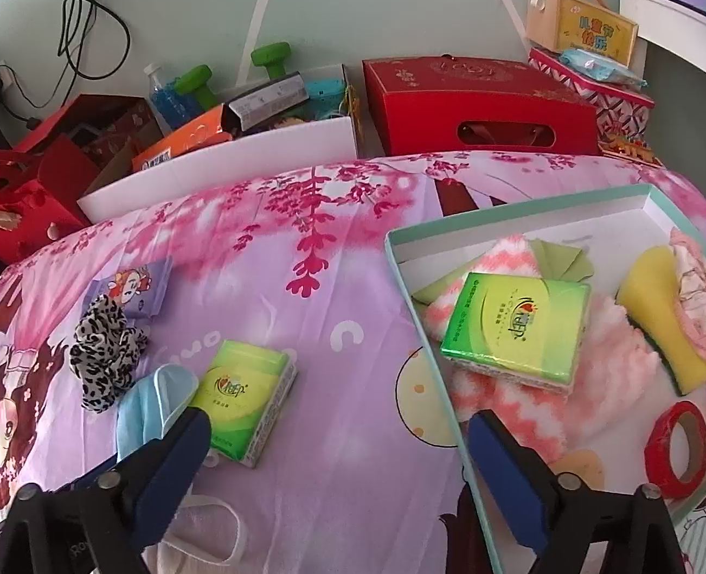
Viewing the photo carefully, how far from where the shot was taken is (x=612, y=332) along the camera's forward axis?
0.129m

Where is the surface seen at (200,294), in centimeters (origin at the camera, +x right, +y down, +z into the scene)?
(-11.8, 0.5, 24.1)

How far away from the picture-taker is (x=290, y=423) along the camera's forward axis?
0.170 m

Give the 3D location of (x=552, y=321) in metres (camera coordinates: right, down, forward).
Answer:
(0.083, 0.013, 0.121)

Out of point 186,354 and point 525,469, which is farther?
point 186,354

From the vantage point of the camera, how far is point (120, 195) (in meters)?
0.363

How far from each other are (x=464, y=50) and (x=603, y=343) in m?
0.626

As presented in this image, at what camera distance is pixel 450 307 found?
0.586 feet

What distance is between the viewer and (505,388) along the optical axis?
0.140 m

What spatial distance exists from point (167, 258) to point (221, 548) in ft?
0.745

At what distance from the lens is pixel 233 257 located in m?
0.262

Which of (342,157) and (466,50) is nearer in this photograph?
(342,157)

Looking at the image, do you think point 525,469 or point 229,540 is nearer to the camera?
point 525,469

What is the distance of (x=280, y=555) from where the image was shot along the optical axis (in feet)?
0.399

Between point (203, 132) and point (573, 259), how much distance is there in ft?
1.277

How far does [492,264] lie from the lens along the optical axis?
0.176 meters

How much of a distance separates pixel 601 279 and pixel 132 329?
0.340 metres

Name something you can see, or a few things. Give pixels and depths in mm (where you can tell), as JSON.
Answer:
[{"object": "red gift box", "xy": [477, 101], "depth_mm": 361}, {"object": "yellow sponge", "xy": [656, 329]}, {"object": "pink fluffy cloth", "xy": [607, 367], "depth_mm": 129}, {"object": "blue bottle", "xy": [168, 96], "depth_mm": 482}, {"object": "pink scrunchie", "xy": [705, 302]}, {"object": "white board", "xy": [222, 172], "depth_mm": 358}]
